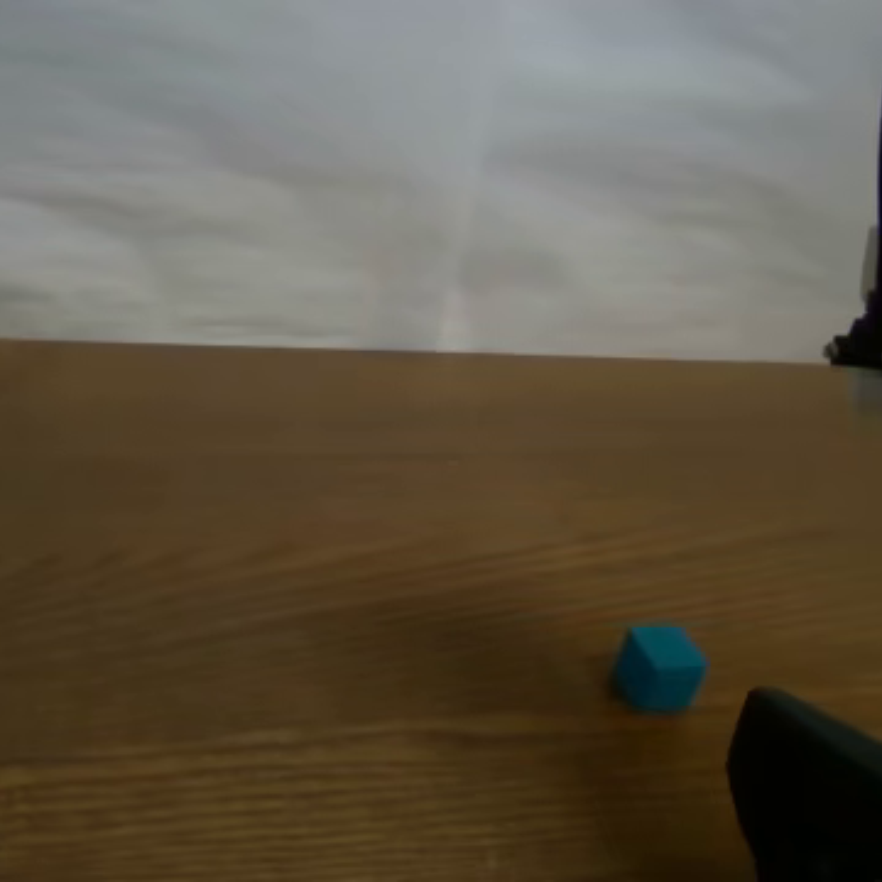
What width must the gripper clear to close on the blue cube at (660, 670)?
roughly 3.8 centimetres
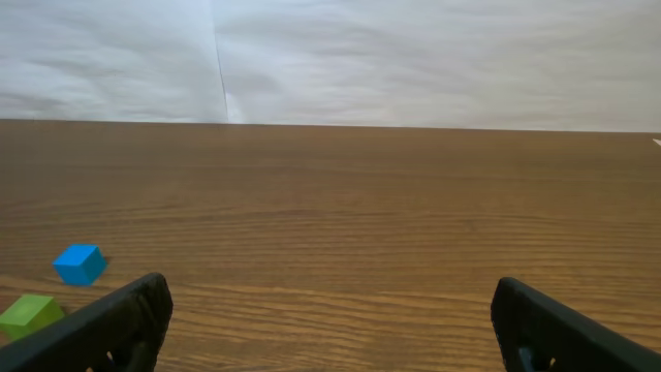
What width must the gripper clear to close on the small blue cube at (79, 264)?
roughly 4.1 centimetres
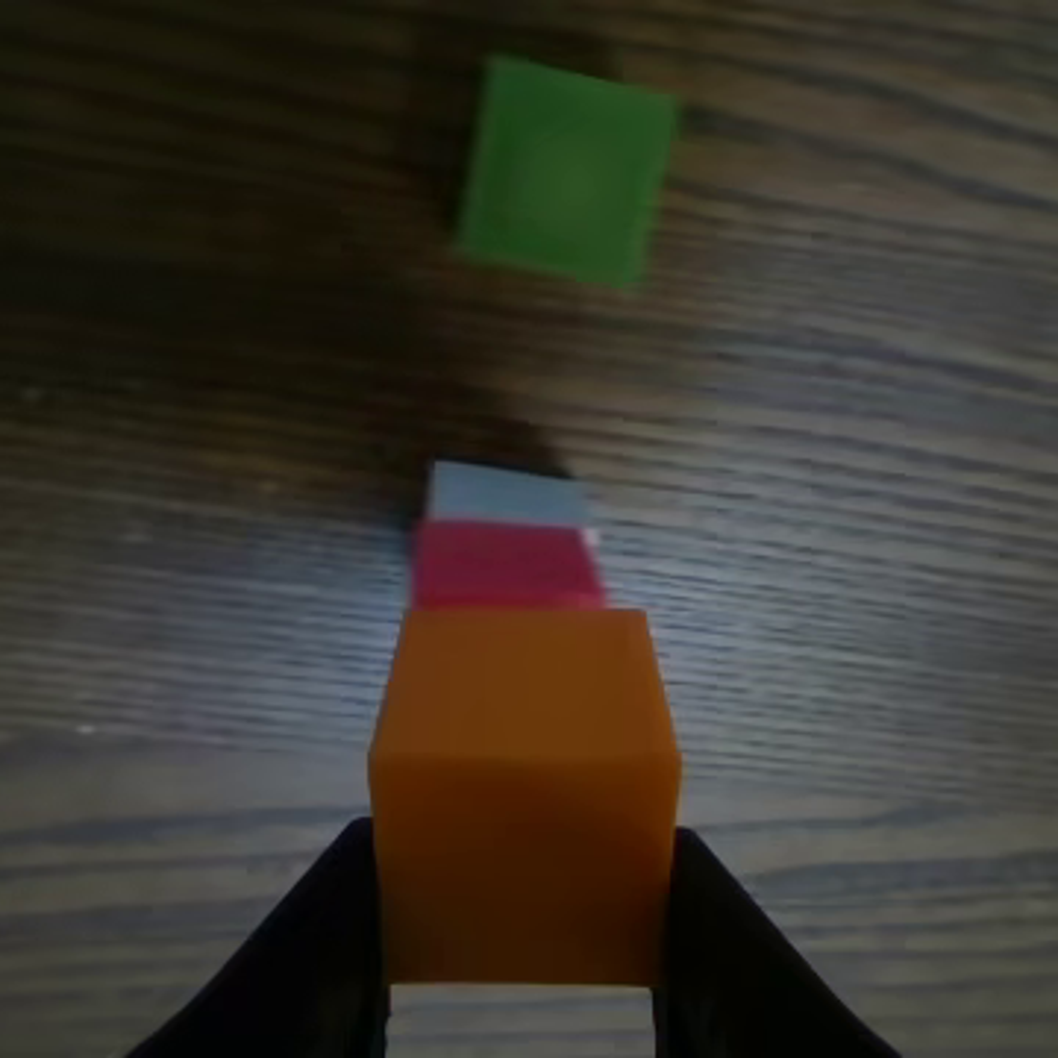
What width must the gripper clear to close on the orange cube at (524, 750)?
roughly 2.5 centimetres
